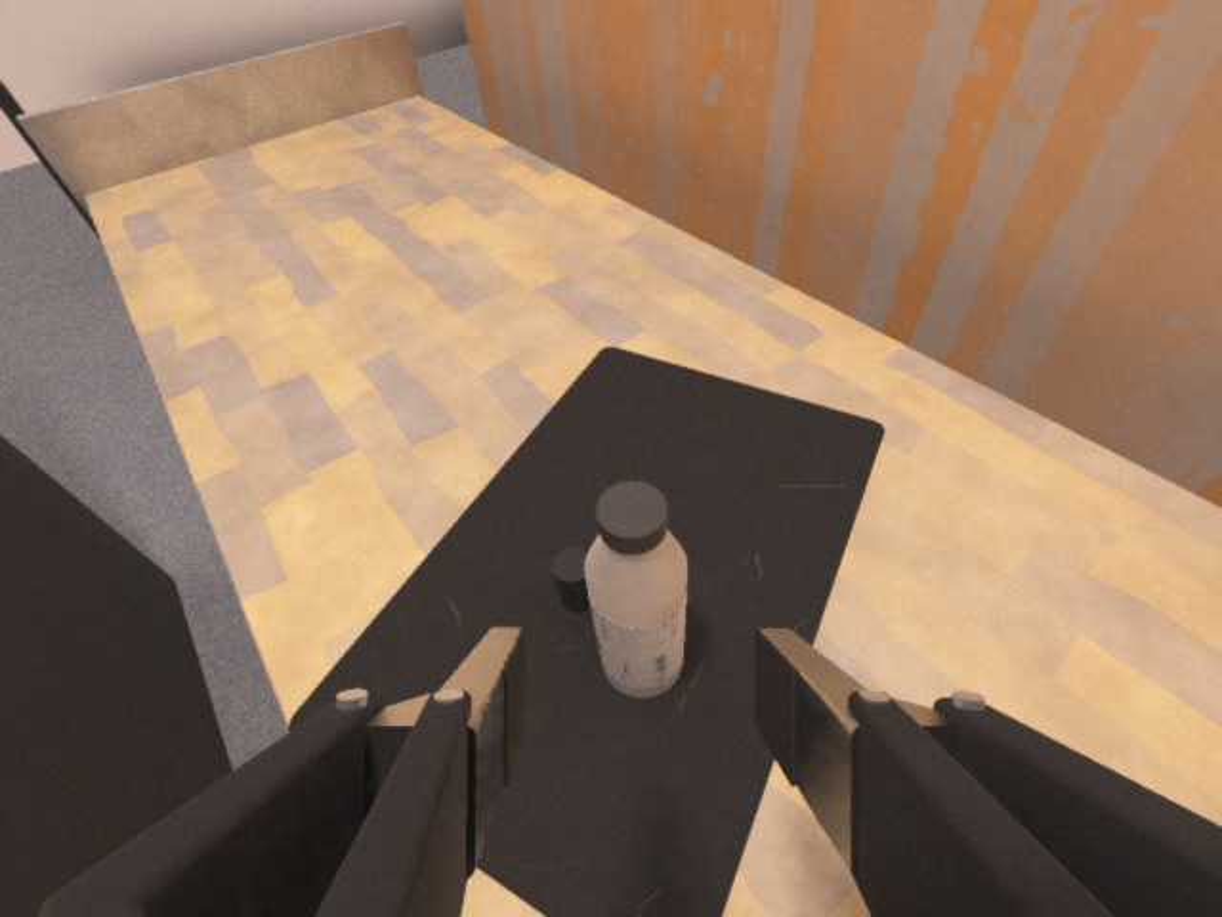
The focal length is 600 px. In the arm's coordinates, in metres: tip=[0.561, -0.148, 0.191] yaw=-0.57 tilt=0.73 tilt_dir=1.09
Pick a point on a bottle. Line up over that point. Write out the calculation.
Bottle: pixel (636, 591)
Spot straight below the gripper: (653, 839)
Gap right in the picture ≈ -0.002 m
Gap up in the picture ≈ 0.075 m
Picture right, in the arm's axes = (cos(yaw), sin(yaw)) = (cos(-0.57), sin(-0.57)) = (0.842, -0.540)
Picture up, in the arm's axes = (-sin(yaw), cos(yaw)) = (0.540, 0.842)
Move = gap right · picture right + gap up · picture up = -0.002 · (0.842, -0.540) + 0.075 · (0.540, 0.842) = (0.039, 0.064) m
Target = tip + move = (0.561, -0.148) + (0.039, 0.064) = (0.600, -0.084) m
Distance to move = √(0.039² + 0.064²) = 0.075 m
Lined up already (within 0.02 m)? 0.075 ≥ 0.02, so no
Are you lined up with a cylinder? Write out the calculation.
Cylinder: pixel (571, 579)
Spot straight below the gripper: (653, 839)
Gap right in the picture ≈ -0.042 m
Gap up in the picture ≈ 0.128 m
Picture right, in the arm's axes = (cos(yaw), sin(yaw)) = (cos(-0.57), sin(-0.57)) = (0.842, -0.540)
Picture up, in the arm's axes = (-sin(yaw), cos(yaw)) = (0.540, 0.842)
Move = gap right · picture right + gap up · picture up = -0.042 · (0.842, -0.540) + 0.128 · (0.540, 0.842) = (0.034, 0.130) m
Target = tip + move = (0.561, -0.148) + (0.034, 0.130) = (0.595, -0.018) m
Distance to move = √(0.034² + 0.130²) = 0.134 m
Lined up (within 0.02 m)? 0.134 ≥ 0.02, so no
